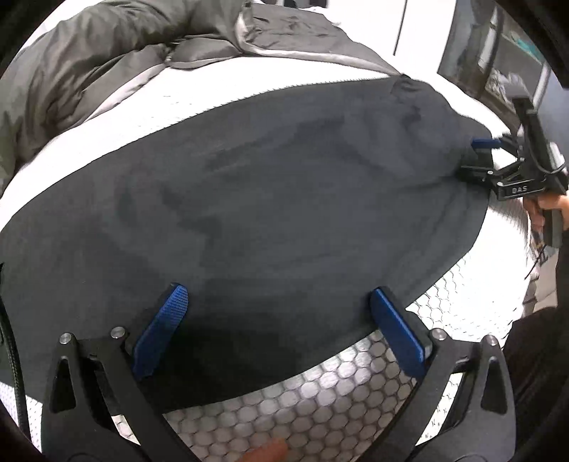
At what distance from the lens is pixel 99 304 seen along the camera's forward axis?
0.120m

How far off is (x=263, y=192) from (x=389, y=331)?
5.15 inches

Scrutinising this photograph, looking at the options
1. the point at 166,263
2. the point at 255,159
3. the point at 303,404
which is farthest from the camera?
the point at 255,159

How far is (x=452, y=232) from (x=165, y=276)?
249 millimetres

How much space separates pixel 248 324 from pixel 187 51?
683 millimetres

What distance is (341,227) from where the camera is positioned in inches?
6.09

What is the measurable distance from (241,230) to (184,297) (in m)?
0.059

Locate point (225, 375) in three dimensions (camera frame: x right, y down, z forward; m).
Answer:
(-0.032, 0.088, 0.105)

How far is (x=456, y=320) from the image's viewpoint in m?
0.125

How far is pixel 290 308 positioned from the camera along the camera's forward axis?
12.8 centimetres

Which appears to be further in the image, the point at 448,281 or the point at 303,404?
the point at 448,281

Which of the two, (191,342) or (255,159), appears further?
(255,159)

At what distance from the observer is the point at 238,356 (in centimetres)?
11.1

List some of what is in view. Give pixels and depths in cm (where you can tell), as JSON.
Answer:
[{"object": "white hex-patterned mattress cover", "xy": [320, 402], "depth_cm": 10.1}, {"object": "rumpled grey duvet", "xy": [117, 60]}]

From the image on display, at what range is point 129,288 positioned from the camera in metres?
0.129

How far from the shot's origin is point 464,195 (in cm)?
19.5

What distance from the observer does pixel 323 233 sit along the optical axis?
152 mm

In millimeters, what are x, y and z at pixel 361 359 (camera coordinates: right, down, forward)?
(53, 87, 116)
